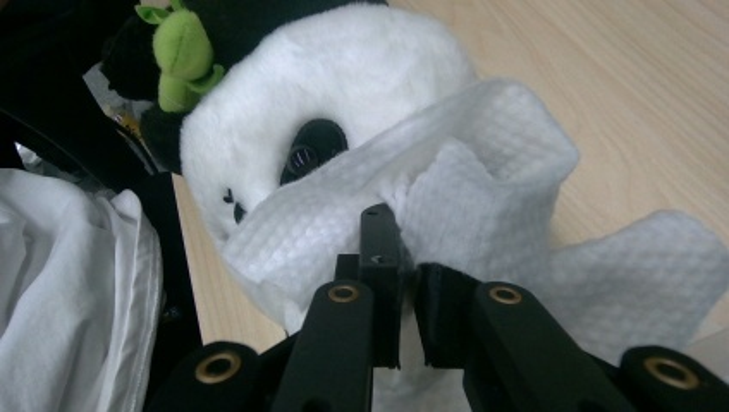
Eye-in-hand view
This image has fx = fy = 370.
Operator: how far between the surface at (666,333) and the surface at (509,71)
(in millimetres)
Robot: 191 mm
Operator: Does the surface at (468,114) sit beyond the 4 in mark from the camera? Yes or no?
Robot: yes
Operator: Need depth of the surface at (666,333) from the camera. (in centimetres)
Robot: 10.0 cm
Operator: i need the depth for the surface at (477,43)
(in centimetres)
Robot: 26.1 cm
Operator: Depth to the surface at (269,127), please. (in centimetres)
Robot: 15.2 cm
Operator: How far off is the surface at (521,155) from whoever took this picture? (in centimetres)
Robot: 12.0 cm
